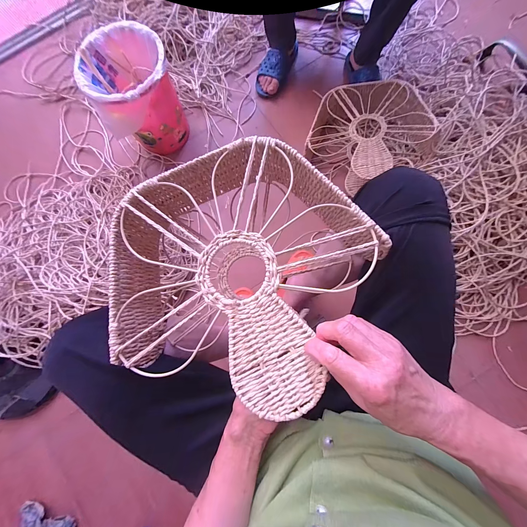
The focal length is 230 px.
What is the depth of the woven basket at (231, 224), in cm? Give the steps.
Edge pixels: (254, 136), (147, 372)
Physical size ≈ 38.6 cm
Size in pixels = √((254 − 147)² + (372 − 136)²) = 259 px
Distance = focal length × physical size ÷ size in pixels = 230 × 38.6 ÷ 259 = 34.3 cm
